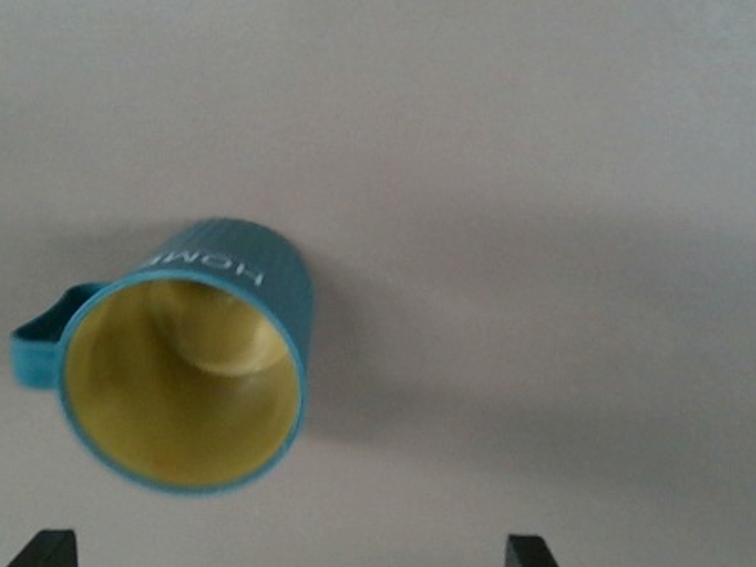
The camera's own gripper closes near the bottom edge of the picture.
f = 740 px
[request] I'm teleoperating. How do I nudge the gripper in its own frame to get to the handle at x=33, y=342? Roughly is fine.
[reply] 0.10 m to the left, 0.03 m up, 0.10 m forward
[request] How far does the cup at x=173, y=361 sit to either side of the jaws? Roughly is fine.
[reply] 0.07 m to the left
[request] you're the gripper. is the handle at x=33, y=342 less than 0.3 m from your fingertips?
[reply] Yep
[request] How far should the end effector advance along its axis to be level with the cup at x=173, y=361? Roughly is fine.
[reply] Approximately 0.17 m
